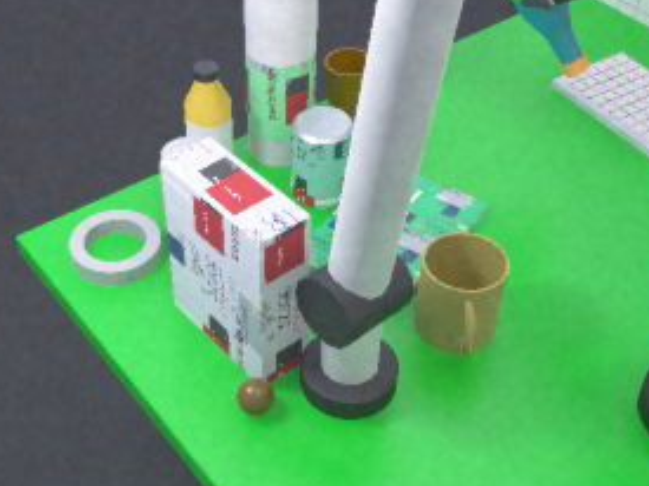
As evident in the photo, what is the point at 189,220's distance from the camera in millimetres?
1071

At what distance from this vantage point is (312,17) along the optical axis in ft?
4.166

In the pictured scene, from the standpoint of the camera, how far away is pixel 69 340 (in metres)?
2.169

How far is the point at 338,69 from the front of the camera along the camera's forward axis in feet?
4.782

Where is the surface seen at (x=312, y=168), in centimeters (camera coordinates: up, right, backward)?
(9.0, -1.5, -128.8)

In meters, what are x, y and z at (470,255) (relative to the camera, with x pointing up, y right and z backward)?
(-0.015, 0.160, -1.183)

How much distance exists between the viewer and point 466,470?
1.054 metres

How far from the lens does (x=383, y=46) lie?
2.585 ft

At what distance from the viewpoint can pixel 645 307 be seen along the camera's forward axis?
1226 mm

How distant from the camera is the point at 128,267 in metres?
1.215

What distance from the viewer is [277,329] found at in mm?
1077
